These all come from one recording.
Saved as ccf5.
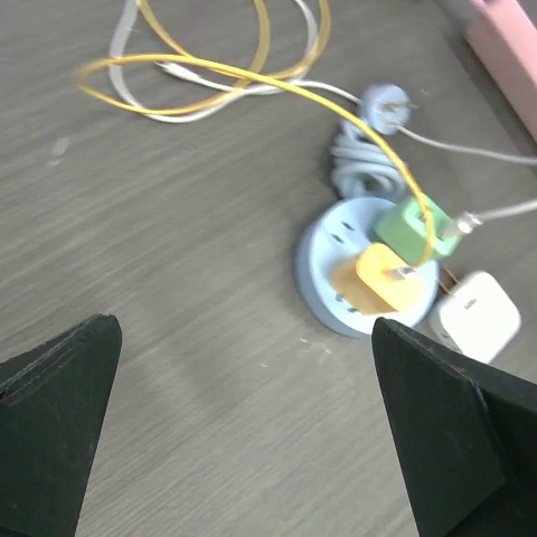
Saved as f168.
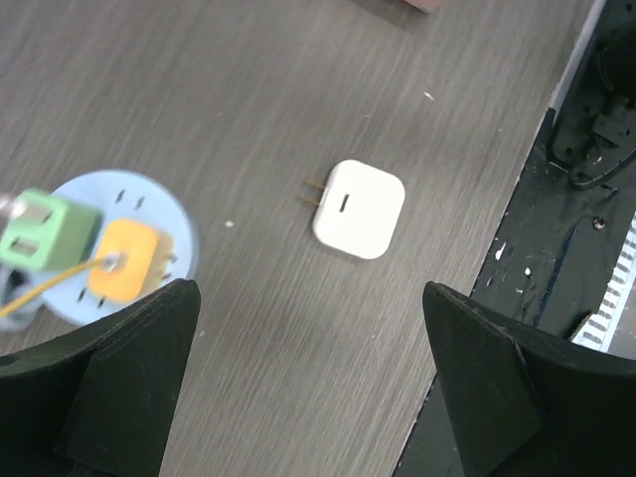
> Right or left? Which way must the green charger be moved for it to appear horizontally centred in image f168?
right
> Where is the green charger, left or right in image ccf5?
right
